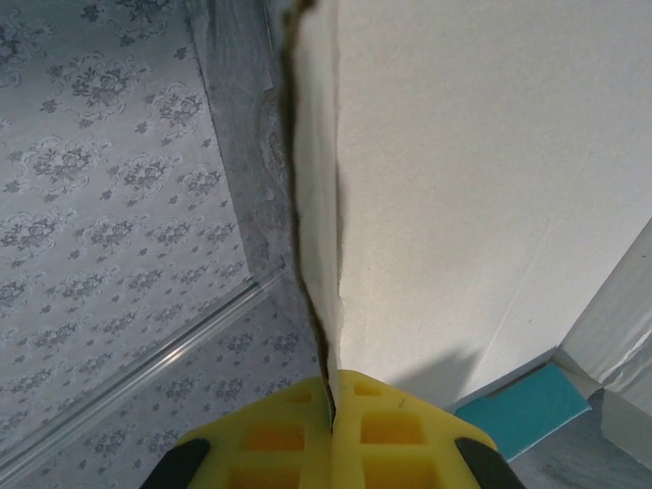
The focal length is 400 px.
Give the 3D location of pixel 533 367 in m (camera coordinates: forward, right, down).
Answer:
(0.232, 0.121, 0.072)

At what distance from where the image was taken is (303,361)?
2.408ft

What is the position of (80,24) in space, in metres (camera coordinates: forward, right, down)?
(0.322, -0.201, -0.180)

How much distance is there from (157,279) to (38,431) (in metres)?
0.32

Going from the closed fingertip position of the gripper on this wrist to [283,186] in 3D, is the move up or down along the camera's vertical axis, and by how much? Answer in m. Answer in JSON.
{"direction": "up", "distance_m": 0.097}

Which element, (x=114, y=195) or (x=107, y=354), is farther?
(x=107, y=354)

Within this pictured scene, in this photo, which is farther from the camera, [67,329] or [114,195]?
[67,329]

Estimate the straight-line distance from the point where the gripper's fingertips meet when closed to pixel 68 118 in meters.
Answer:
0.39

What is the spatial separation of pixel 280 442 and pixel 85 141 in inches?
16.18

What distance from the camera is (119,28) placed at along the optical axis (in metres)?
0.34

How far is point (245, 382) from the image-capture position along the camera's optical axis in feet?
2.33

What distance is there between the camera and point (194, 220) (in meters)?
0.57

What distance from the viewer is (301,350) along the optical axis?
2.444 ft

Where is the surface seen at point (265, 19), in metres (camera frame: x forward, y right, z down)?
(0.283, -0.044, -0.161)

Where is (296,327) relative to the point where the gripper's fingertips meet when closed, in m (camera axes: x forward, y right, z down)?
(0.642, -0.057, 0.117)

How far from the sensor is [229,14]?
31.5 centimetres

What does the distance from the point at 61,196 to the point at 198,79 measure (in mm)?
186

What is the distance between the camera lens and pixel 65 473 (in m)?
0.62

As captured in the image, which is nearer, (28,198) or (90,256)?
(28,198)

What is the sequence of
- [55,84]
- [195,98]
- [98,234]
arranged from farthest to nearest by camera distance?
[98,234]
[195,98]
[55,84]

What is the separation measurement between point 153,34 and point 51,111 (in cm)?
11.4

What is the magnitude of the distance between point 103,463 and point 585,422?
68.8 centimetres

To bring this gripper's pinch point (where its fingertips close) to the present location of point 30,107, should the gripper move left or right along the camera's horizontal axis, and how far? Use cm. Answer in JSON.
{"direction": "left", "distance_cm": 25.4}

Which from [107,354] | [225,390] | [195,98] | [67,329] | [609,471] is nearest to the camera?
[609,471]

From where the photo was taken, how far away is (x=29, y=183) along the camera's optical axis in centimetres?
37.5

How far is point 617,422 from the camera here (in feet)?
0.79

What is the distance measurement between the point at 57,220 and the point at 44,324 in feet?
0.54
